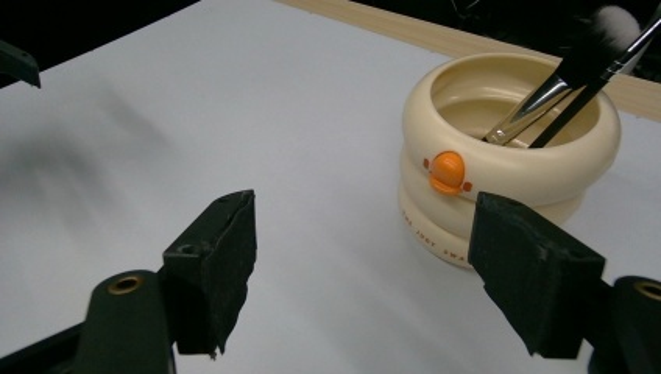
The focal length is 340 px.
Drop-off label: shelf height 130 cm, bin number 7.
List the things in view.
In view are a cream-colored rounded holder, brushes standing in it, a white tabletop with a wooden edge, and dark gripper fingers.
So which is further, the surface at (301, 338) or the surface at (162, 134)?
The surface at (162, 134).
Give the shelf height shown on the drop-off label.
The shelf height is 130 cm.
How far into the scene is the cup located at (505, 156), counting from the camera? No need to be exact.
143 millimeters.
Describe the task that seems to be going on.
The gripper seems to be reaching toward the items on the table, perhaps to pick something up or put something in place.
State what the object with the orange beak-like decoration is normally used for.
It is normally used for holding small items upright.
